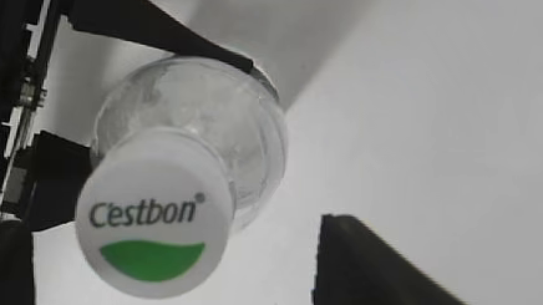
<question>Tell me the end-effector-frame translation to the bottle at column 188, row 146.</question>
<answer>Move the gripper 0.3 centimetres right, 1.8 centimetres up and 1.7 centimetres forward.</answer>
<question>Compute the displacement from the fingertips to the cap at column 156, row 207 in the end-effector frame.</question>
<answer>The move is 0.4 centimetres left, 1.0 centimetres up and 0.5 centimetres forward.</answer>
